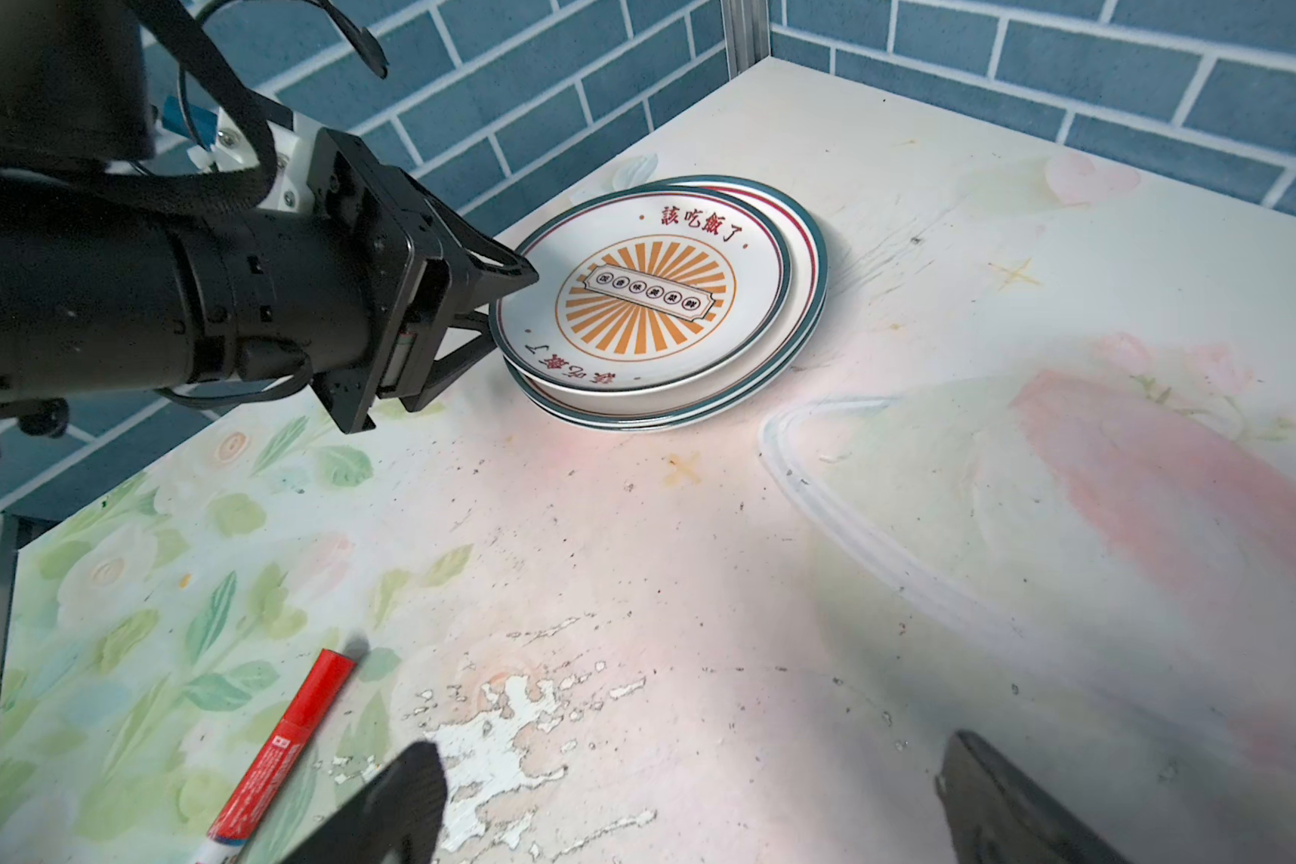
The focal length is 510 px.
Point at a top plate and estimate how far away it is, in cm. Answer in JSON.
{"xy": [664, 266], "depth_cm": 33.7}
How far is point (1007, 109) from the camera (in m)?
0.386
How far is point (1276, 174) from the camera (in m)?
0.294
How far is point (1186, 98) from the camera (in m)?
0.306
